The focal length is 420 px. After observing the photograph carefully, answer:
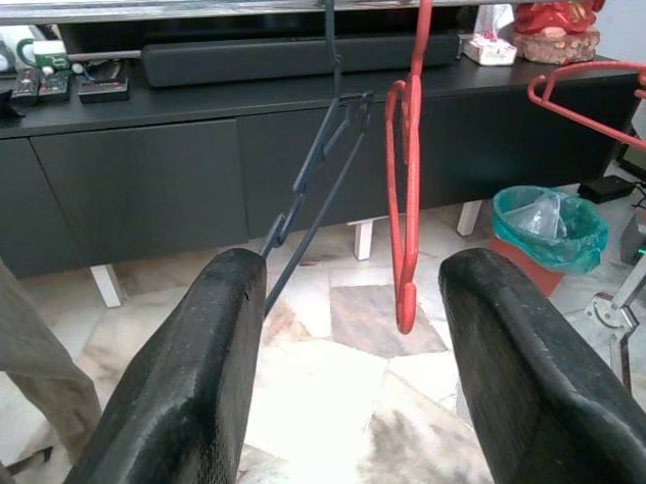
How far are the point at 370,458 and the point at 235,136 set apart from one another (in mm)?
726

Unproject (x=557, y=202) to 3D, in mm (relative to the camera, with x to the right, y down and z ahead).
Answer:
(646, -108, 1117)

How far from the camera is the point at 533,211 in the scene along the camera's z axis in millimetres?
1109

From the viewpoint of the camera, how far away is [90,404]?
0.692 metres

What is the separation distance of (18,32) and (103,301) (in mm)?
699

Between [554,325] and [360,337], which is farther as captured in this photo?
[360,337]

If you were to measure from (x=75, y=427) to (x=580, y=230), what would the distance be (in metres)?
1.257

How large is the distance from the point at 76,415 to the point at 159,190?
456mm

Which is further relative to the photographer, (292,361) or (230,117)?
(292,361)

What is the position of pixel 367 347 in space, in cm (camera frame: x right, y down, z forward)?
(11.4, 27.1, 105.2)

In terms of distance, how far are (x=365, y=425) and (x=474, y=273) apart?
2.952ft

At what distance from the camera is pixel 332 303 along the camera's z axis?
1172 mm

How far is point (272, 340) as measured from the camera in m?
1.065

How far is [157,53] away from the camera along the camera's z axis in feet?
2.850

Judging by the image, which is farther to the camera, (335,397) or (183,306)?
(335,397)

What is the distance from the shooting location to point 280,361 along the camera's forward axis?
1015 millimetres

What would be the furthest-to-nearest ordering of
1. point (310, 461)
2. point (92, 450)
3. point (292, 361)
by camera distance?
point (292, 361) > point (310, 461) > point (92, 450)

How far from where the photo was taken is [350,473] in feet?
2.672

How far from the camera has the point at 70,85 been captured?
929 mm

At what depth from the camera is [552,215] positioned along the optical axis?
108.9 cm

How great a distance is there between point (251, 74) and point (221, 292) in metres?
0.967

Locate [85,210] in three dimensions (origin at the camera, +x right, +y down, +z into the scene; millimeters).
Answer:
(-506, -66, 871)

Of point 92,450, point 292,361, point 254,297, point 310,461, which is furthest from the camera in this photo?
point 292,361
